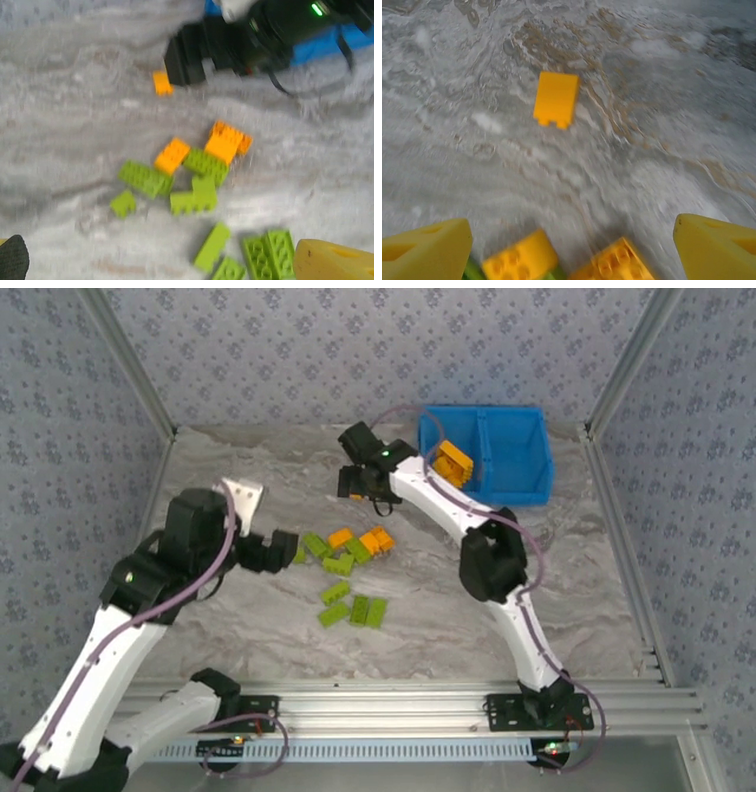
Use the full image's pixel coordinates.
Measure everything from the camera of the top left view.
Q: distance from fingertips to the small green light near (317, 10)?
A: 0.209m
